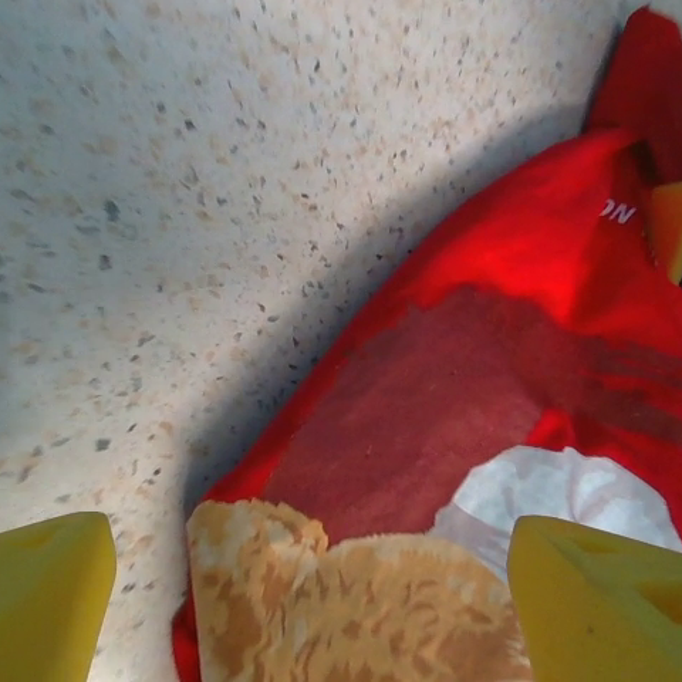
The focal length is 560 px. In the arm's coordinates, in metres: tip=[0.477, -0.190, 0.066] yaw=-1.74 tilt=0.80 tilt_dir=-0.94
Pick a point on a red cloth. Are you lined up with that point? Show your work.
Red cloth: at (544, 284)
Going straight down, the gripper lands at: (223, 506)
Offset right in the image ~ 0.116 m
Offset up in the image ~ 0.059 m
Image right, in the arm's axes = (cos(yaw), sin(yaw)) = (cos(-1.74), sin(-1.74)) = (-0.168, -0.986)
Image up, in the arm's axes = (-sin(yaw), cos(yaw)) = (0.986, -0.168)
Move = offset right * image right + offset up * image up = 0.116 * (-0.168, -0.986) + 0.059 * (0.986, -0.168) = (0.039, -0.124) m
New position = tip + move = (0.477, -0.190) + (0.039, -0.124) = (0.516, -0.314) m
Length of the move = sqrt(0.039**2 + (-0.124)**2) = 0.130 m
Lined up (within 0.02 m)? 0.130 >= 0.02, so no
